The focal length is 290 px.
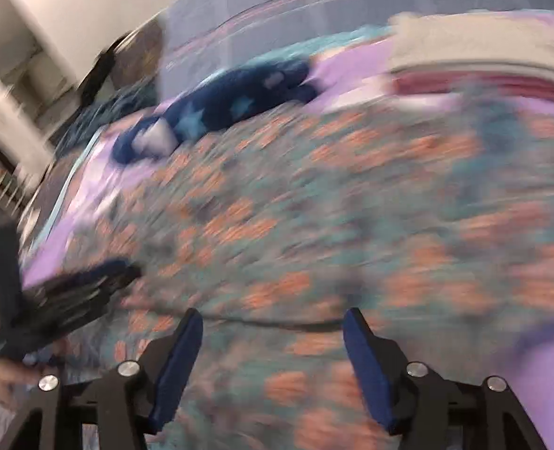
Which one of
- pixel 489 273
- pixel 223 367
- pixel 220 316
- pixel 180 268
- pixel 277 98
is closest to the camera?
pixel 489 273

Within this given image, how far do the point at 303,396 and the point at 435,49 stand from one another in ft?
1.028

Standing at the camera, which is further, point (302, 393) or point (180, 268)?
point (180, 268)

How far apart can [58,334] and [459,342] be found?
249mm

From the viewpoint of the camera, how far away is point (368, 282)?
134 mm

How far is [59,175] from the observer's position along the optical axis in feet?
2.646

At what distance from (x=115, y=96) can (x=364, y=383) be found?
4.497ft

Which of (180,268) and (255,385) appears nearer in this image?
(255,385)

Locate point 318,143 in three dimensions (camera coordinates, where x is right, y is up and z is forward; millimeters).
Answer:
(33, 65, 223)

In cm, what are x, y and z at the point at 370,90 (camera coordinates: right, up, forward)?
(10.3, 15.0, 28.4)

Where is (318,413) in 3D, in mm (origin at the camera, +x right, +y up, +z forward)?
(18, -79, 102)

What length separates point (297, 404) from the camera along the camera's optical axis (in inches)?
4.27

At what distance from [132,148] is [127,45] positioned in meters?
0.977

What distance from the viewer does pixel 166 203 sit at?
0.958ft

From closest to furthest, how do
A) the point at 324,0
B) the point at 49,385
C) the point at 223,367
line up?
the point at 49,385, the point at 223,367, the point at 324,0

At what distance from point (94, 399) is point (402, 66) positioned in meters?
0.303

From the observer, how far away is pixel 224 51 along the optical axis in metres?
0.786

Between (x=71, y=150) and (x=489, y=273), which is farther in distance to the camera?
(x=71, y=150)

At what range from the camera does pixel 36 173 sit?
2.420 m

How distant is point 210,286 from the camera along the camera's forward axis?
0.190m

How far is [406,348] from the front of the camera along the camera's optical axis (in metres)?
0.100

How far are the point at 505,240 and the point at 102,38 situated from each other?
184.7 cm

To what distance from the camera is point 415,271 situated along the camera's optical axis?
4.71 inches
